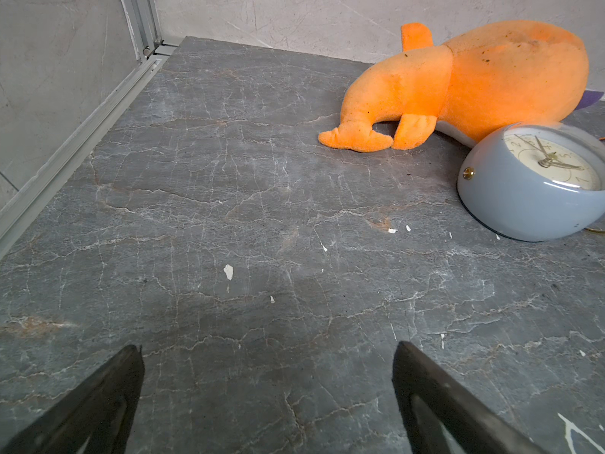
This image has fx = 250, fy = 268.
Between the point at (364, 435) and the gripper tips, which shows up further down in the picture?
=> the point at (364, 435)
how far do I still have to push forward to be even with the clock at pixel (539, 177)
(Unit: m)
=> 0.103 meters
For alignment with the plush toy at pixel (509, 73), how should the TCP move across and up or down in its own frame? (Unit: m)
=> 0.199 meters right, then 0.093 meters up
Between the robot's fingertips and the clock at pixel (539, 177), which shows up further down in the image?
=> the robot's fingertips
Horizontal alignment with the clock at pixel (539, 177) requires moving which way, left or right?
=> right
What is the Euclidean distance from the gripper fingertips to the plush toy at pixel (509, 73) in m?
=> 0.279 meters
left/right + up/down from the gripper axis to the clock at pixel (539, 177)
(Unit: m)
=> 0.185 meters right, then 0.033 meters up
